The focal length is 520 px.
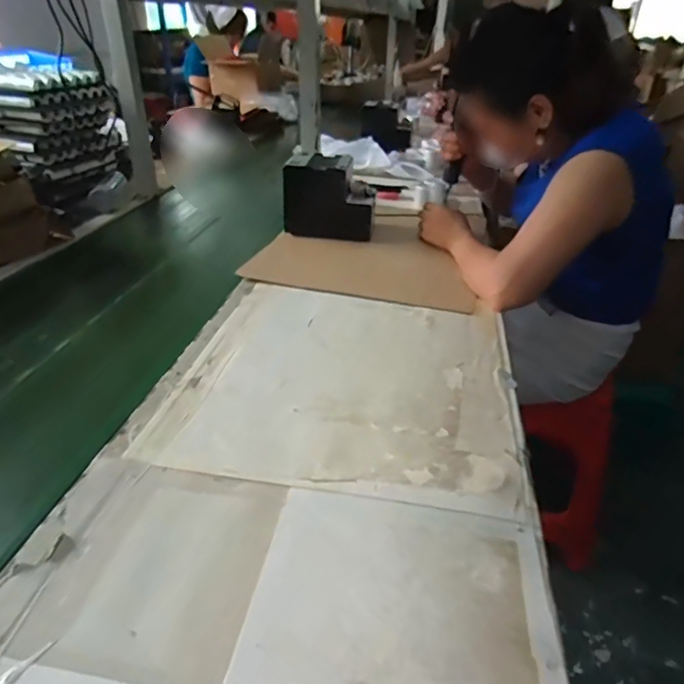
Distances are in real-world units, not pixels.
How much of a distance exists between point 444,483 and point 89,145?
4.108 feet

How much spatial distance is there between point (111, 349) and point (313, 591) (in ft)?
3.11

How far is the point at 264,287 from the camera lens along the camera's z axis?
0.89 m

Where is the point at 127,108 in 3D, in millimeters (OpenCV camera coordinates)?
(-529, -575, 1288)

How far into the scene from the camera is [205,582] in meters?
0.43

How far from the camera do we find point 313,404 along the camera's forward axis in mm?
629

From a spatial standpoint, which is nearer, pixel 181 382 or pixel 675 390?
pixel 181 382

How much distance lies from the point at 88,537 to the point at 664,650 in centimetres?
123.8

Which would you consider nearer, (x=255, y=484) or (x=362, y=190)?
(x=255, y=484)

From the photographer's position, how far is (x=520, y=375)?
1.09 meters

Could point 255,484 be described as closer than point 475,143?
Yes

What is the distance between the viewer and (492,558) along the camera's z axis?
1.502 feet

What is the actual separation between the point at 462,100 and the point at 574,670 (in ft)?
3.78

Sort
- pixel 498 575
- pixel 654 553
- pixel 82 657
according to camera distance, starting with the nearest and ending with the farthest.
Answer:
pixel 82 657
pixel 498 575
pixel 654 553

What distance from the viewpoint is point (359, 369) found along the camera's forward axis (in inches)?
27.26

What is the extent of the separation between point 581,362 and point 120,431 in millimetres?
860

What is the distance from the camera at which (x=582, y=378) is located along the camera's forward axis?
1.06 meters

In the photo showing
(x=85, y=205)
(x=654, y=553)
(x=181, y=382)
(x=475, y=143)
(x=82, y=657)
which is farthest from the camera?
(x=654, y=553)

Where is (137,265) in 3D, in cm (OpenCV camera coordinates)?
(-51.2, -19.1, 131.2)

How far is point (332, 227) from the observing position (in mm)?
1092

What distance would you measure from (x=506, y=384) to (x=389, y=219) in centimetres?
65.3

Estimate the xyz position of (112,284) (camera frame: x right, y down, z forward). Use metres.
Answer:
(-0.576, -0.144, 1.315)

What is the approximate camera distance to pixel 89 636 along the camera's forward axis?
0.39 metres
